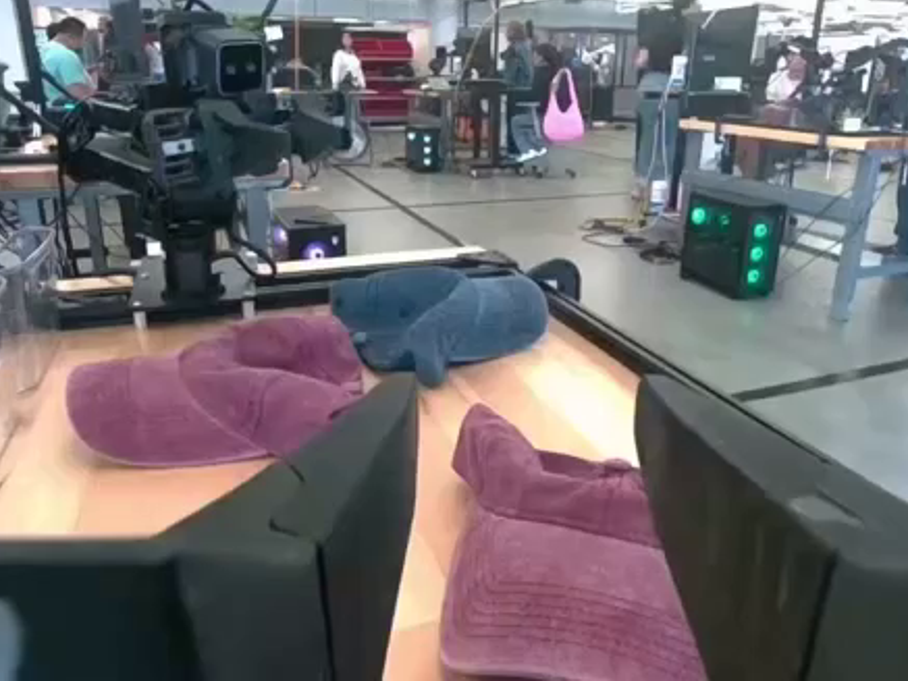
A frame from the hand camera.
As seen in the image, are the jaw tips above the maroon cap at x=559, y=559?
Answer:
yes
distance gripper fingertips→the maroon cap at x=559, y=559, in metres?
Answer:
0.213 m
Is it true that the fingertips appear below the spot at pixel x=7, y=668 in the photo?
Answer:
no
